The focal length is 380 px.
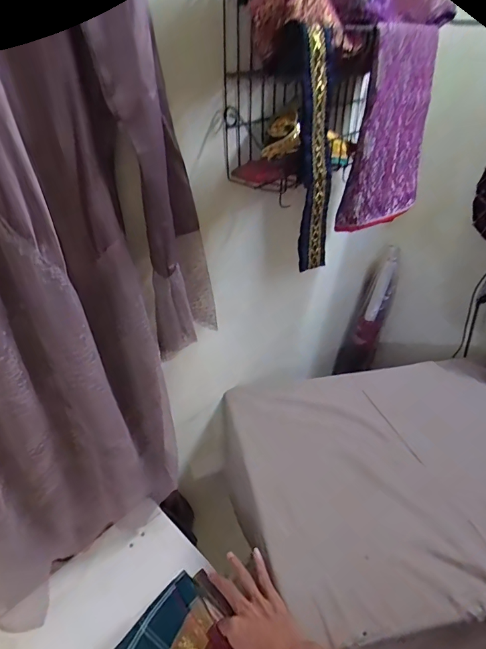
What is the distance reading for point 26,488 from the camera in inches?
19.28

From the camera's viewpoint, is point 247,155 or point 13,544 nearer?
point 13,544

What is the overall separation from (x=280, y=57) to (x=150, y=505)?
775 mm

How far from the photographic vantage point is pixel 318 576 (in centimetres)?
52.6

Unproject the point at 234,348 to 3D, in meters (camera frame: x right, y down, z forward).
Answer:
(-0.018, 0.052, 0.836)

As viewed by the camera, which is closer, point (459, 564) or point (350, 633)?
point (350, 633)

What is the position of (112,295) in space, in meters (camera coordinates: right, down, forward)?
(-0.162, -0.036, 0.476)

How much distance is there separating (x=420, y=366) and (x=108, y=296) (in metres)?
0.642

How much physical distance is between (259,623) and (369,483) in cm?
27.9

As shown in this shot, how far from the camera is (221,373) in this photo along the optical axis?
846 millimetres

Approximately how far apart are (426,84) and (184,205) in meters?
0.497

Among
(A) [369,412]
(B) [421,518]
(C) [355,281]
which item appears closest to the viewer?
(B) [421,518]

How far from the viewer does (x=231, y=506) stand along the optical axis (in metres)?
0.842

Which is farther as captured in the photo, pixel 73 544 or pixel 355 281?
pixel 355 281

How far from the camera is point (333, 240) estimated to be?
97.6cm

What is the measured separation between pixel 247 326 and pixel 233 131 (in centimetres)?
39.1

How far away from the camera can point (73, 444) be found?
54.1cm

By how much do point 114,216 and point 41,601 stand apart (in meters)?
0.552

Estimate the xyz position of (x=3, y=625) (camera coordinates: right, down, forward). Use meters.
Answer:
(-0.320, 0.400, 0.512)

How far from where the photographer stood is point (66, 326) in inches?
16.84

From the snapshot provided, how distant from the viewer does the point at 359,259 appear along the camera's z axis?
3.340ft

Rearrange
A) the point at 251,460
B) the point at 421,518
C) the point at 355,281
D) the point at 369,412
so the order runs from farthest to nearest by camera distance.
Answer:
the point at 355,281 > the point at 369,412 > the point at 251,460 > the point at 421,518

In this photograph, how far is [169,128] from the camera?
463 mm
